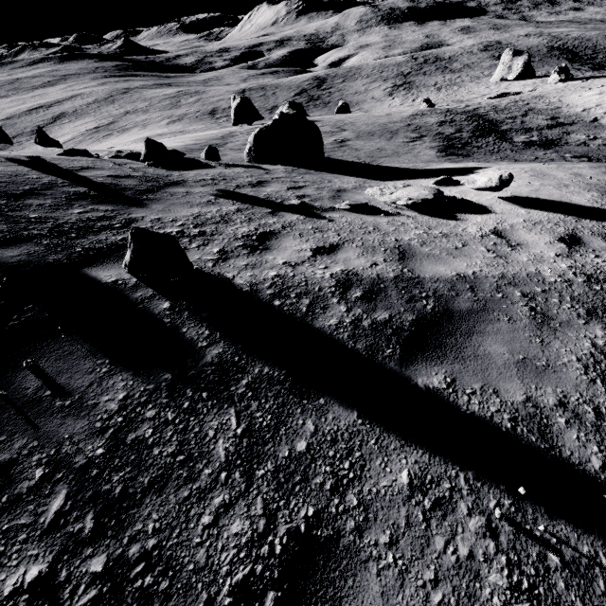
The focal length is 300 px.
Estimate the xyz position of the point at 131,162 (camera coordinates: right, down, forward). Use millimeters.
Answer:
(-5269, -4311, 9289)

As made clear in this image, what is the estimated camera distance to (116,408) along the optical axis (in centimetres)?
229

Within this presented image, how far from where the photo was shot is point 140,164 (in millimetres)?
9188

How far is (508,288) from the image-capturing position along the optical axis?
390 cm

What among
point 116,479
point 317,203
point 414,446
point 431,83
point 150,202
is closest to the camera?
point 116,479

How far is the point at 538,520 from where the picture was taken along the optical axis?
1.93 meters

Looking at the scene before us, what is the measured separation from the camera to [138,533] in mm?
1755

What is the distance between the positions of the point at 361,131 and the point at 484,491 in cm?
2178

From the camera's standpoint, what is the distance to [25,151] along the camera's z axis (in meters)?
12.4

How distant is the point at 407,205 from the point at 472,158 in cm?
985

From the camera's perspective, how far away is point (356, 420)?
238 centimetres

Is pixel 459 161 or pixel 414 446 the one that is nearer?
pixel 414 446

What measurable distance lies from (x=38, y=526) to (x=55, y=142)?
12.7m

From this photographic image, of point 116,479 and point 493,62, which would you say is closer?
point 116,479

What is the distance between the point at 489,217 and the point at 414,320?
4.31 m

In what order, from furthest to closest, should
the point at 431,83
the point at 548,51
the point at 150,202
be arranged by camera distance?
1. the point at 548,51
2. the point at 431,83
3. the point at 150,202

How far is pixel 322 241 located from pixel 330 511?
363 centimetres

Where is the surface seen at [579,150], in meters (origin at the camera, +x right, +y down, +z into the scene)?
(14.91, -8.23, 16.31)

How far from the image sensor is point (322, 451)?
86.1 inches

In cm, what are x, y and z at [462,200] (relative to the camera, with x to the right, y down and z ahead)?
(382, -246, 725)

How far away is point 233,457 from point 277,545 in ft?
1.92

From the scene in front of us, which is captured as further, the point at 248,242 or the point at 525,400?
the point at 248,242

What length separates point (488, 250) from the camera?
15.9 ft
